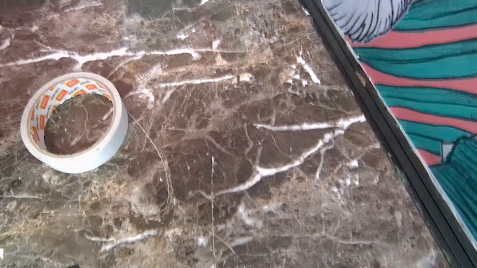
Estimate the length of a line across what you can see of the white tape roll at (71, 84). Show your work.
Real size ≈ 9.5 cm
Edges: (45, 85), (105, 161)
Size in pixels = √((105 - 45)² + (161 - 85)²) = 97 px
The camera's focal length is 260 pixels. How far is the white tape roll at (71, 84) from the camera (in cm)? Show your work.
Depth = focal length · real size / size in pixels = 260 · 9.5 / 97 = 25.5 cm
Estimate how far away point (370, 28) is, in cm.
33.5
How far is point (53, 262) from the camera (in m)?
0.213
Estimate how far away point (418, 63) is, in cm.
28.1
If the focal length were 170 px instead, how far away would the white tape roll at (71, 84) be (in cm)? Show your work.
Depth = focal length · real size / size in pixels = 170 · 9.5 / 97 = 16.6 cm
